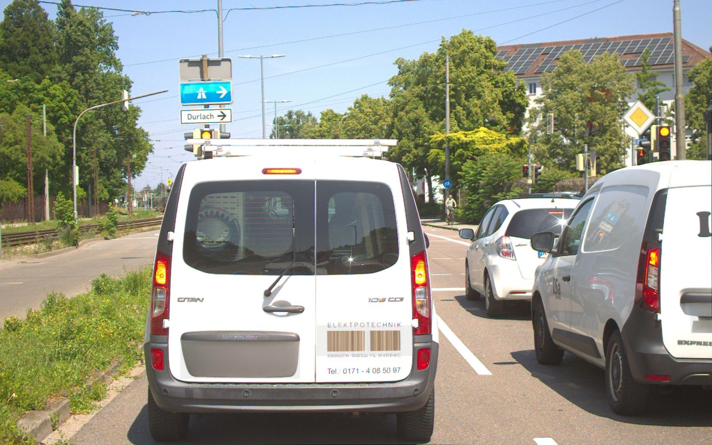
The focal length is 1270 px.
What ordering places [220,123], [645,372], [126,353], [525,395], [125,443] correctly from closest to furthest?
[125,443], [645,372], [525,395], [126,353], [220,123]

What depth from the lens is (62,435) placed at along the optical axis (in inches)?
317

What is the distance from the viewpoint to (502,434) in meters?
8.29

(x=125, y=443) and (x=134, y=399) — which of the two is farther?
(x=134, y=399)

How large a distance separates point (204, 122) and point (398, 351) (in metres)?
22.3

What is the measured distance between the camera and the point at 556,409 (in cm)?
921

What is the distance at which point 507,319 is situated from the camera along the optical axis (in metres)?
16.1

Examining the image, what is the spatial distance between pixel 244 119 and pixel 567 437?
840 inches

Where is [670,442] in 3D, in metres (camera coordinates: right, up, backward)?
(1.99, -1.40, -7.97)

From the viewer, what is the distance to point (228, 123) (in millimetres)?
29161

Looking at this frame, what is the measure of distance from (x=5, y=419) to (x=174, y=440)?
39.0 inches

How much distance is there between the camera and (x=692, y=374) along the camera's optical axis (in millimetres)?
8185

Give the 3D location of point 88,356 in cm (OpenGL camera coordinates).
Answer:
(-210, -109, -1007)

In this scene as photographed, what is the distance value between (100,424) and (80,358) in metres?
1.69

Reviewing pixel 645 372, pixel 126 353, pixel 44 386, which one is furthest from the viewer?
pixel 126 353

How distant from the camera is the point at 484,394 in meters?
9.98

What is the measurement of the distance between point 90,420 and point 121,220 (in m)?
53.2

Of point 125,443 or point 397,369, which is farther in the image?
point 125,443

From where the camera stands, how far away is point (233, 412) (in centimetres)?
726

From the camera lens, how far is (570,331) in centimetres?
1070

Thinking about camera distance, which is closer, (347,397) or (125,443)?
(347,397)

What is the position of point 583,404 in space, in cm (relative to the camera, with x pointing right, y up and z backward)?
(173, -139, -953)

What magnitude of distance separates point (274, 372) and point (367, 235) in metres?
1.06
